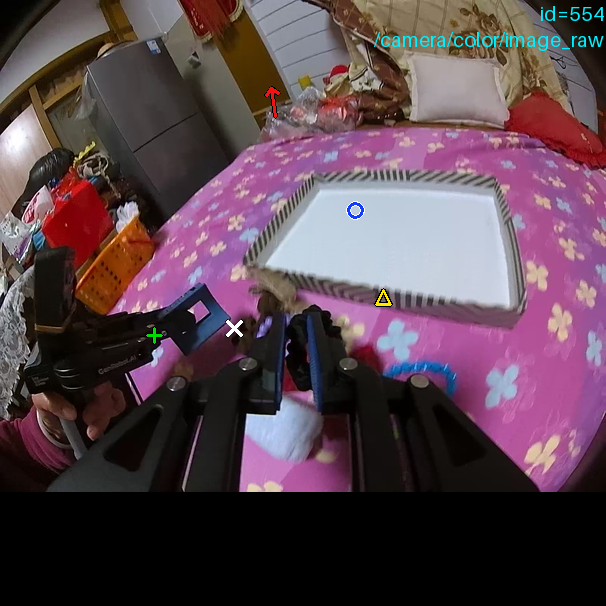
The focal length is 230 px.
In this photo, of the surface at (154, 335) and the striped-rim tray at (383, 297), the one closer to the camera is the surface at (154, 335).
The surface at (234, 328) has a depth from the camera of 0.28 m.
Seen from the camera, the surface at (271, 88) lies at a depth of 1.11 m.
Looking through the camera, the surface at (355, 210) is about 0.35 m away.
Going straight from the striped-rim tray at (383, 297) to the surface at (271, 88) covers 1.41 m.
